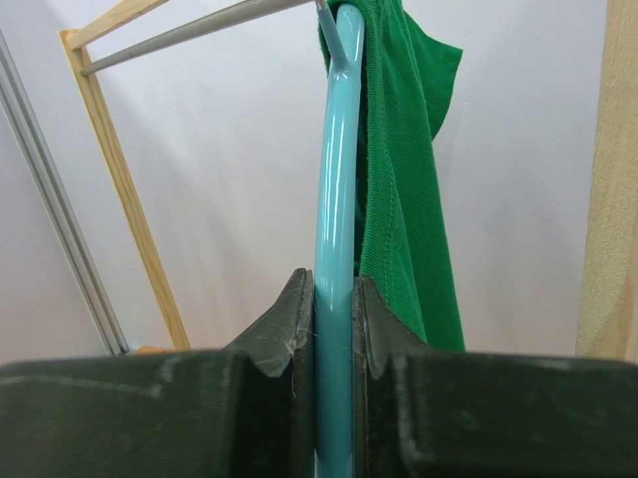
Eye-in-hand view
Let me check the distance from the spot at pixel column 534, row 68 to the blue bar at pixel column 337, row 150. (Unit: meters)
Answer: ~0.440m
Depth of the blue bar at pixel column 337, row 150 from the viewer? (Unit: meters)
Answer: ~0.134m
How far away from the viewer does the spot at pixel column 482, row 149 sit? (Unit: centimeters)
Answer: ~52.4cm
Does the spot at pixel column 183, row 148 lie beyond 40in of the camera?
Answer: no
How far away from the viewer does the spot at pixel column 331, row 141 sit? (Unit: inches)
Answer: ~5.3in
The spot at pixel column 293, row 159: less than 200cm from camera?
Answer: yes
